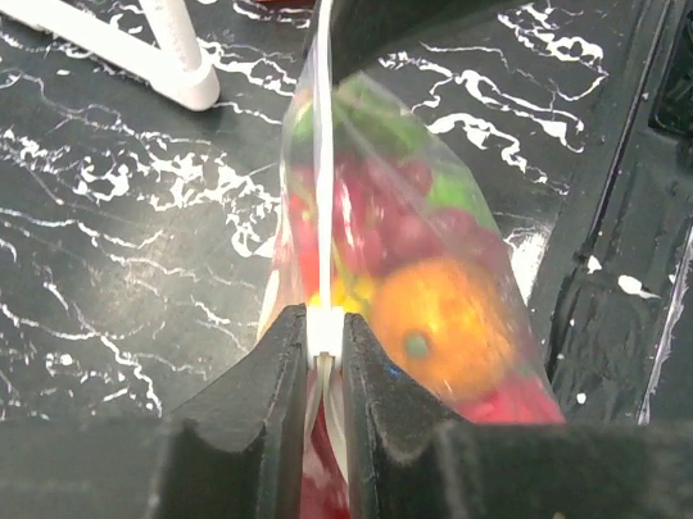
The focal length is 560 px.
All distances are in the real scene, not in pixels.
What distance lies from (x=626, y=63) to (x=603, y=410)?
0.915 ft

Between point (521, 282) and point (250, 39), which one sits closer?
point (521, 282)

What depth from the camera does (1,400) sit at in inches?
14.84

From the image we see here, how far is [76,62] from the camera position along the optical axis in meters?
0.45

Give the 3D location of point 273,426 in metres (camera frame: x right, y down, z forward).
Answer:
(-0.010, 0.023, 0.077)

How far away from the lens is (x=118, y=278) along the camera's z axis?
40.2 centimetres

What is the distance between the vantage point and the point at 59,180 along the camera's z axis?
423 mm

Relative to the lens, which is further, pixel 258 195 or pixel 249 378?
pixel 258 195

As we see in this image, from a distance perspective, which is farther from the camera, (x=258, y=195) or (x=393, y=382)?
(x=258, y=195)

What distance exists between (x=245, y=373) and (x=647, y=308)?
0.38 meters

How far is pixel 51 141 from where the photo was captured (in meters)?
0.43

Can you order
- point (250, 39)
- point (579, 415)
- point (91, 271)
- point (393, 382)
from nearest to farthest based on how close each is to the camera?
1. point (393, 382)
2. point (579, 415)
3. point (91, 271)
4. point (250, 39)

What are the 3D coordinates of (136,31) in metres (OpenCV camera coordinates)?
(-0.177, -0.193, 0.460)

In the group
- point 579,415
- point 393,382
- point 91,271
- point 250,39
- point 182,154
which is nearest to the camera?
point 393,382

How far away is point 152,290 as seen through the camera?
399 millimetres

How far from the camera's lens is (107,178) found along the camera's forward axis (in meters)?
0.42

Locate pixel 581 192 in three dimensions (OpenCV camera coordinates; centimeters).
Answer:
(17.8, -5.1, 42.3)

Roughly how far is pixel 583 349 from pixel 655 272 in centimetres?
8.1

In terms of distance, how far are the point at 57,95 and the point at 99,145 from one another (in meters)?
0.06

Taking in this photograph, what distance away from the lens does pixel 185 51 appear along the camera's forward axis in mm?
368

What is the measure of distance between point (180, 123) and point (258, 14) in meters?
0.12

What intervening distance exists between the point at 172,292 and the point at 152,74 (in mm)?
169

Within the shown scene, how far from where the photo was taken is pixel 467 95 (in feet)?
1.46
